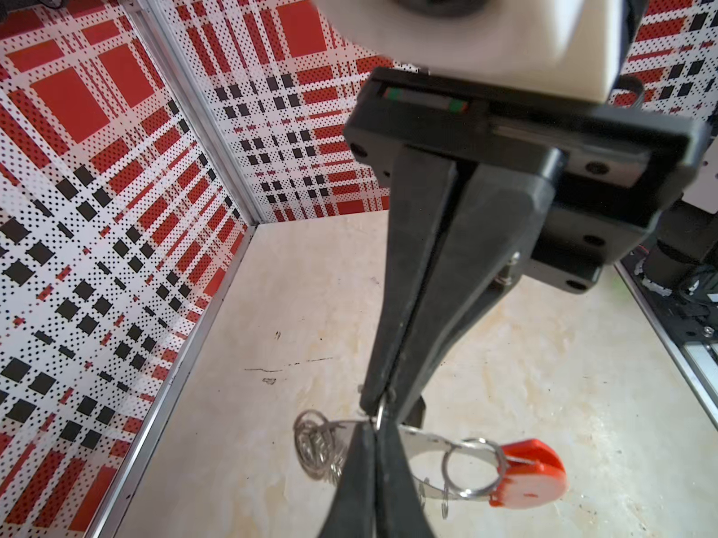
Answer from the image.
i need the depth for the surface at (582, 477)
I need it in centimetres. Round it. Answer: 32cm.
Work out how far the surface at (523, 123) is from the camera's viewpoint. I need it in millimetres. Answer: 85mm.
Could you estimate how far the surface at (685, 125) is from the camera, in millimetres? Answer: 70mm.
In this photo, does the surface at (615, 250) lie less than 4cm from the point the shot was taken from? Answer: No.
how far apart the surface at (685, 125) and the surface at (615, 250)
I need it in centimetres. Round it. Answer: 4cm.
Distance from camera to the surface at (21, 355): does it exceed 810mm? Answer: No.
